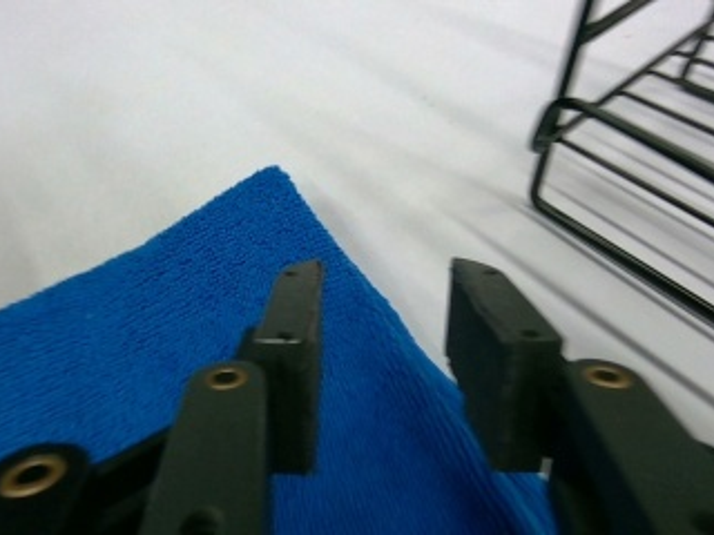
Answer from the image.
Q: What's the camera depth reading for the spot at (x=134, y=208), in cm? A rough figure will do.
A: 20
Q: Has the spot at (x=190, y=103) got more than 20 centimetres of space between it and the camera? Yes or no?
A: yes
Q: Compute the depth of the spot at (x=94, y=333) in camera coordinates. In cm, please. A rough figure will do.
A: 14
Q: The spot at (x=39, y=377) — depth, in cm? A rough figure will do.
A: 13
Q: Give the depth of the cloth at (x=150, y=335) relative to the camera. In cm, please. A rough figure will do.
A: 14
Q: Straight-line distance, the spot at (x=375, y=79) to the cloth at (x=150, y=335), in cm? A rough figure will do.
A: 17
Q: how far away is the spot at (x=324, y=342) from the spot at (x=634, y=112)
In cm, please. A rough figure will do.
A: 17
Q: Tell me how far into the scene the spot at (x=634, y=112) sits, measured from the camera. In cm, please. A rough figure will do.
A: 21
